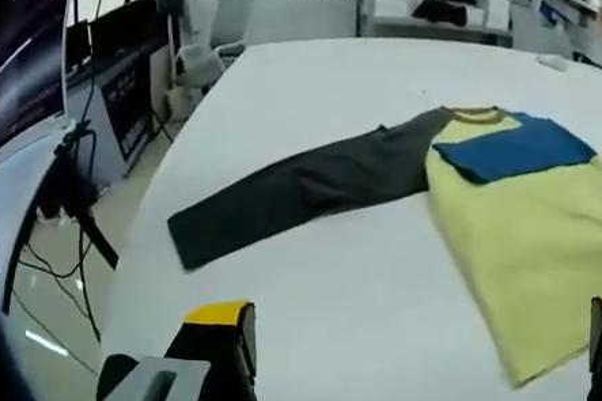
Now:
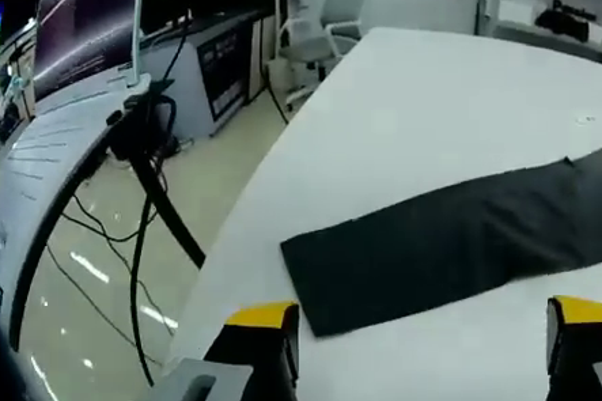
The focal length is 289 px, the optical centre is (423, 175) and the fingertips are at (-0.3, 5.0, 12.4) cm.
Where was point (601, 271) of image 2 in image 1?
[402, 206]
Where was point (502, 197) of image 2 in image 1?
[314, 164]
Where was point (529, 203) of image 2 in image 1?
[338, 164]
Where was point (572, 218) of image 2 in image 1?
[376, 170]
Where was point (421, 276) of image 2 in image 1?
[253, 224]
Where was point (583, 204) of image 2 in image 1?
[391, 158]
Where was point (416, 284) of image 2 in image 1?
[249, 229]
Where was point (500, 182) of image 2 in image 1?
[317, 153]
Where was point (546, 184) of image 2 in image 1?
[358, 148]
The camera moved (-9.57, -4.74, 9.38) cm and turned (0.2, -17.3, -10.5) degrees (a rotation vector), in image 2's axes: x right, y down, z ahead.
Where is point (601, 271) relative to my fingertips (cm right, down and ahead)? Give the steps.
Same point in image 1: (402, 206)
Lens distortion: too large to triangulate
Estimated depth ~ 21.0 cm
Right of the camera ~ 15.7 cm
Down from the camera ~ 8.5 cm
From the fingertips = (right, down, depth) - fingertips = (15.7, 8.5, 21.0) - (-0.3, 5.0, 12.4) = (16.0, 3.5, 8.6) cm
Is that point where the fingertips would close? no
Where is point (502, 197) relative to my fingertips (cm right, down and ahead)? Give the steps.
Same point in image 1: (314, 164)
Lens distortion: too large to triangulate
Estimated depth ~ 26.7 cm
Right of the camera ~ 7.5 cm
Down from the camera ~ 2.1 cm
From the fingertips = (right, down, depth) - fingertips = (7.5, 2.1, 26.7) - (-0.3, 5.0, 12.4) = (7.8, -2.9, 14.3) cm
Is that point where the fingertips would close? no
